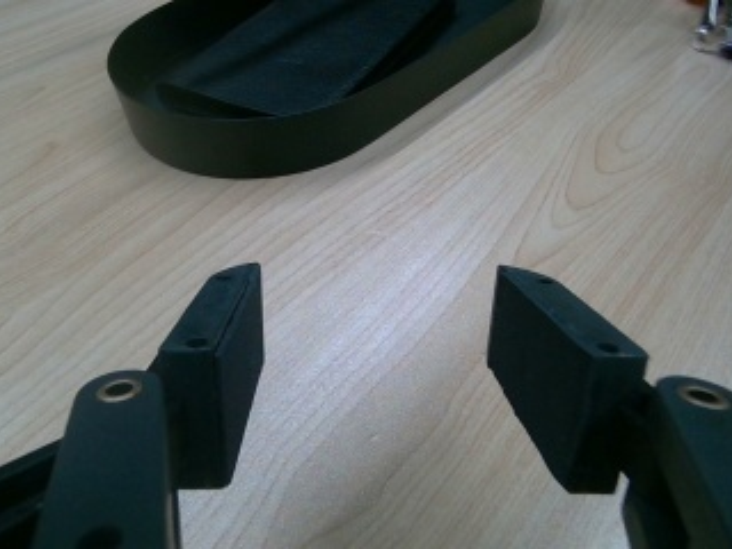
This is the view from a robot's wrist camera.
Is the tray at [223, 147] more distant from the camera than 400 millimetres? No
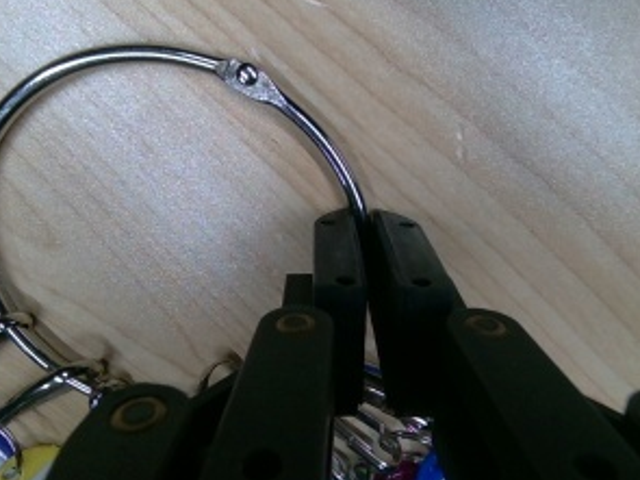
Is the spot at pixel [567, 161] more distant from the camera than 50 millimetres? Yes
